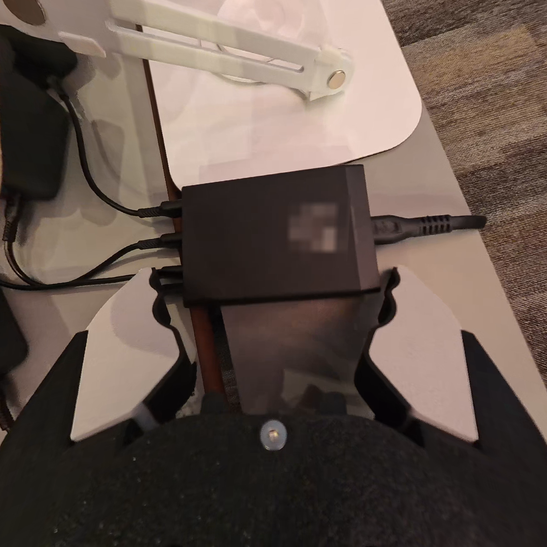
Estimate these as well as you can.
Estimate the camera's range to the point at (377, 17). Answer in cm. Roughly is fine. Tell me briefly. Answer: The point at (377, 17) sits about 16cm away.
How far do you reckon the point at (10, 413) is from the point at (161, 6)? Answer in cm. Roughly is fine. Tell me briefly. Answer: Somewhere around 23cm.
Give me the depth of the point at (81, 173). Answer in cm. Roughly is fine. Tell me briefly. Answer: 17cm from the camera.
